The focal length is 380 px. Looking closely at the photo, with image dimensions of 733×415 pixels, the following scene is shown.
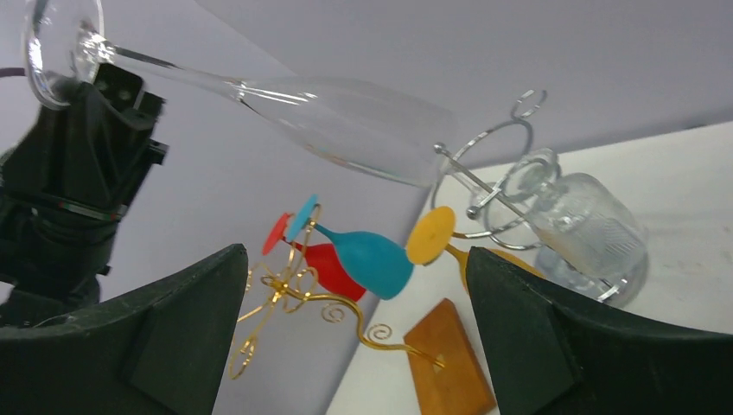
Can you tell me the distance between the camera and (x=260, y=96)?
210 mm

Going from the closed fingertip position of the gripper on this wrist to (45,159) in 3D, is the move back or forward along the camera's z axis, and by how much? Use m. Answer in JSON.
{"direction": "forward", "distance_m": 0.062}

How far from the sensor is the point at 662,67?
18.05 inches

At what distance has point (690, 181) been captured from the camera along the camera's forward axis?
1.531 ft

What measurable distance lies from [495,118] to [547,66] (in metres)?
0.16

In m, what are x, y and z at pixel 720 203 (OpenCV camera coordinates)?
(0.411, -0.004, 0.427)

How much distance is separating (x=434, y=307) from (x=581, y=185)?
0.48 meters

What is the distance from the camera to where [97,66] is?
8.04 inches

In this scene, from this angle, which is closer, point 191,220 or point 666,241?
point 666,241

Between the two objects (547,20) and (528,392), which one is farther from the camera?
(547,20)

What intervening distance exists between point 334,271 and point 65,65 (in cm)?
46.0

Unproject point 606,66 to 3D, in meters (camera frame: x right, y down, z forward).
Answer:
(0.321, -0.186, 0.491)

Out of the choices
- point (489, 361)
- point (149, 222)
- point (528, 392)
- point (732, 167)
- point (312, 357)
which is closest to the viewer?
point (528, 392)

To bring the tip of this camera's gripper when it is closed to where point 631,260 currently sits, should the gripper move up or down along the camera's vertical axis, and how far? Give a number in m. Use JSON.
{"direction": "down", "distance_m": 0.028}

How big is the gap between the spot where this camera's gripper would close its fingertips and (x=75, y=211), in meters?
0.21

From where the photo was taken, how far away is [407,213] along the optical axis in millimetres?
988

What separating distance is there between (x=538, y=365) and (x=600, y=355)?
2.5 centimetres

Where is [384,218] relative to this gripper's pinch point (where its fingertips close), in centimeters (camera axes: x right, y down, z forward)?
(5.5, 1.1, 80.5)

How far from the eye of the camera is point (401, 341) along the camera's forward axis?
29.68 inches

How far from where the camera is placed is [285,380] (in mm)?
816

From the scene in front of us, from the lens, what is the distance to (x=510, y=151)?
0.77 m

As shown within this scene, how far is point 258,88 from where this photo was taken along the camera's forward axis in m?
0.21

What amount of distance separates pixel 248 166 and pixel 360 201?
0.28 metres

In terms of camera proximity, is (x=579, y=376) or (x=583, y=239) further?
(x=583, y=239)

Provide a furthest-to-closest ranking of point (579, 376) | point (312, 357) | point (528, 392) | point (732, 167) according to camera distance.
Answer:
point (312, 357)
point (732, 167)
point (528, 392)
point (579, 376)

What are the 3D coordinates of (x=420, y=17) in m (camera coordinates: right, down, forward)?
(0.085, -0.284, 0.560)

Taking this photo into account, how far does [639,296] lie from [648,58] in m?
0.29
